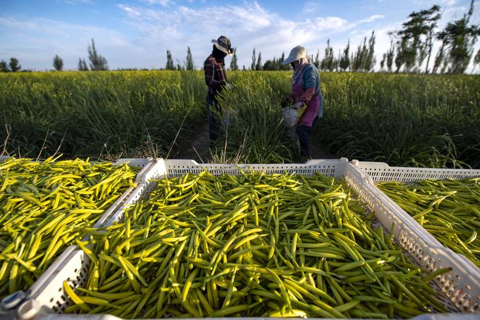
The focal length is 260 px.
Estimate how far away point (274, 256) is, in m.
1.580
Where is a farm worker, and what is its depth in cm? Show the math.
Pixel: (304, 95)
Edge pixels: (301, 45), (308, 157)
Apparent size = √((308 - 301)² + (157 - 45)²) = 112 px
Physical size ≈ 145.1 cm
Distance from the camera = focal length · physical size / apparent size = 260 · 145.1 / 112 = 336.8 cm
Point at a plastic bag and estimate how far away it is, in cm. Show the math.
Pixel: (292, 120)
Edge pixels: (292, 142), (293, 109)
Apparent size = √((293 - 292)² + (142 - 109)²) = 33 px
Physical size ≈ 44.4 cm
Distance from the camera = focal length · physical size / apparent size = 260 · 44.4 / 33 = 349.8 cm
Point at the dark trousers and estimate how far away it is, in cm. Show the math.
Pixel: (213, 116)
Edge pixels: (211, 92), (214, 139)
Apparent size = √((214 - 211)² + (139 - 92)²) = 47 px
Physical size ≈ 76.9 cm
Distance from the camera = focal length · physical size / apparent size = 260 · 76.9 / 47 = 425.4 cm
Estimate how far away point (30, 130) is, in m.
3.911
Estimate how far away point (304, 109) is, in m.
3.383
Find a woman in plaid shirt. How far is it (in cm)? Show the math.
Pixel: (216, 82)
Edge pixels: (211, 139), (220, 36)
Apparent size = √((220 - 211)² + (139 - 36)²) = 103 px
Physical size ≈ 157.8 cm
Distance from the camera = focal length · physical size / apparent size = 260 · 157.8 / 103 = 398.3 cm
